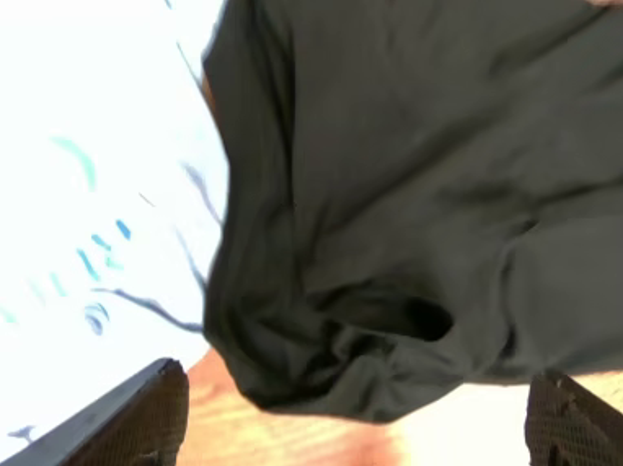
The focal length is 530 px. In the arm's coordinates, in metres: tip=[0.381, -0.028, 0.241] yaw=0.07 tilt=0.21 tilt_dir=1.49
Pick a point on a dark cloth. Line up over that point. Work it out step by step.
Dark cloth: pixel (556, 180)
Spot straight below the gripper: (347, 157)
Gap right in the image ≈ 0.137 m
Gap up in the image ≈ -0.014 m
Image right, in the arm's axes = (cos(yaw), sin(yaw)) = (cos(0.07), sin(0.07)) = (0.998, 0.070)
Image up, in the arm's axes = (-sin(yaw), cos(yaw)) = (-0.070, 0.998)
Move = gap right × image right + gap up × image up = 0.137 × (0.998, 0.070) + (-0.014) × (-0.070, 0.998) = (0.138, -0.004) m
New position = tip + move = (0.381, -0.028) + (0.138, -0.004) = (0.519, -0.032) m
Distance to move = √(0.138² + (-0.004)²) = 0.138 m
Lined up before the move (within 0.02 m)? 0.138 ≥ 0.02, so no
